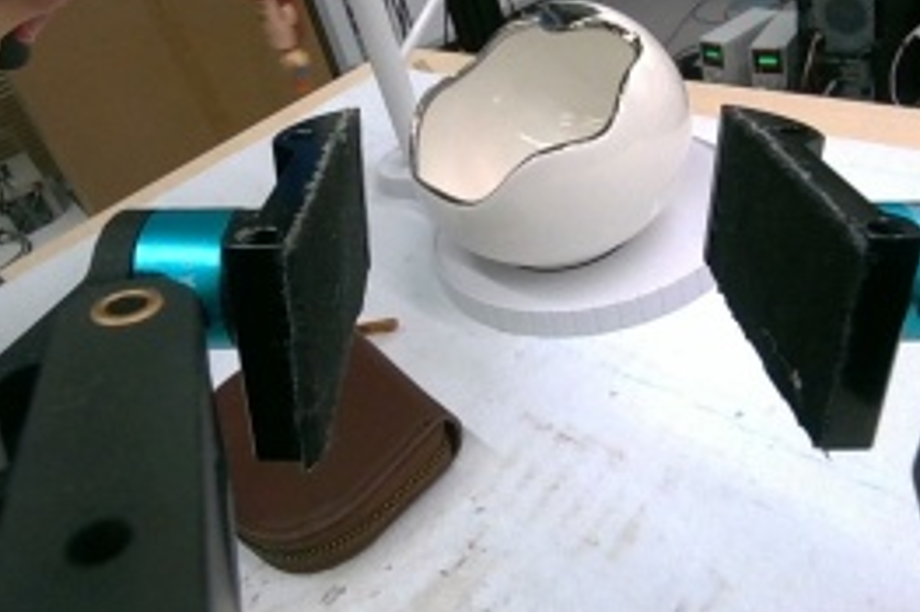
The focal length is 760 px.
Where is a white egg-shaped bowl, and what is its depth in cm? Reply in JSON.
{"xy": [589, 176], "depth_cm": 31.0}
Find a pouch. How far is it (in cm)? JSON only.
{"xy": [313, 515], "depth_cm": 26.5}
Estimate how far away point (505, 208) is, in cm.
31.7
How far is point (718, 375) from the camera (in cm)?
30.2
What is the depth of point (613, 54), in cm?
35.1
